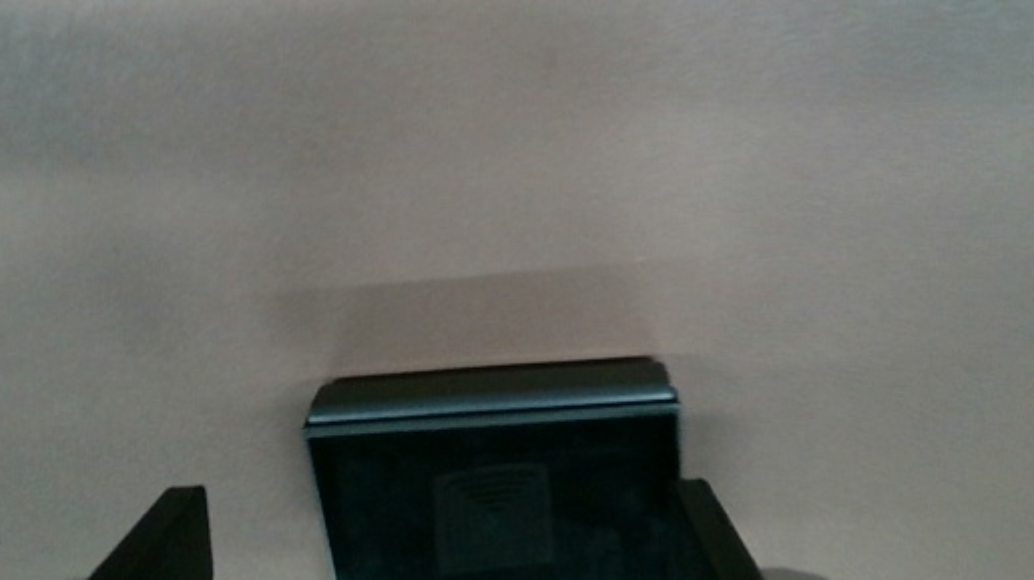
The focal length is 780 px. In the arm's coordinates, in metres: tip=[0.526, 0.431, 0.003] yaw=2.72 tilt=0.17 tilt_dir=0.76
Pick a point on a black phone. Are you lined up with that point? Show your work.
Black phone: at (496, 534)
Spot straight below the gripper: (439, 496)
Error right in the image: about 0.013 m
Error up in the image: about 0.000 m
Image right, in the arm's axes = (cos(yaw), sin(yaw)) = (cos(2.72), sin(2.72)) = (-0.912, 0.409)
Image up, in the arm's axes = (-sin(yaw), cos(yaw)) = (-0.409, -0.912)
Move = error right * image right + error up * image up = 0.013 * (-0.912, 0.409) + 0.000 * (-0.409, -0.912) = (-0.012, 0.005) m
Target = tip + move = (0.526, 0.431) + (-0.012, 0.005) = (0.514, 0.436) m
Distance to move = sqrt((-0.012)^2 + 0.005^2) = 0.013 m
Lined up (within 0.02 m)? 0.013 < 0.02, so yes
